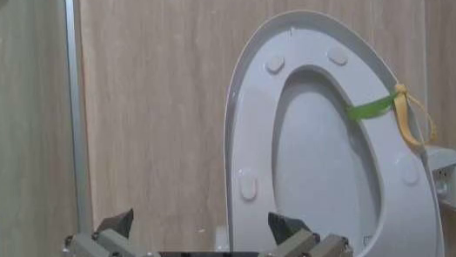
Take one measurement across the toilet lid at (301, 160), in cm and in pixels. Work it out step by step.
Physical span ≈ 35.9 cm
Edges: (225, 164), (417, 154)
Apparent span = √((417 - 225)² + (164 - 154)²) = 192 px
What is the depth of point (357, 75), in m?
0.56
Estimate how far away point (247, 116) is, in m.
0.59
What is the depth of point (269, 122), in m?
0.57
